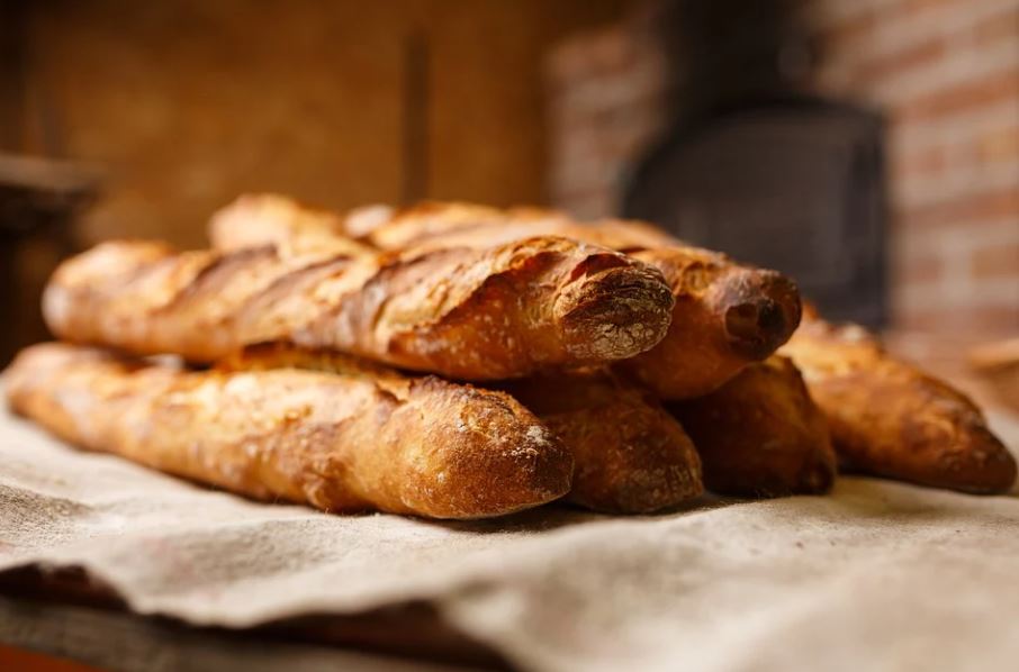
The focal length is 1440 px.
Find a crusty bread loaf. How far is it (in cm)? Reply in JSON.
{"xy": [368, 303], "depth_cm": 74.3}
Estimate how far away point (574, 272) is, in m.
0.655
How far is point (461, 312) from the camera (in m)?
0.685
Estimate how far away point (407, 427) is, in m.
0.678
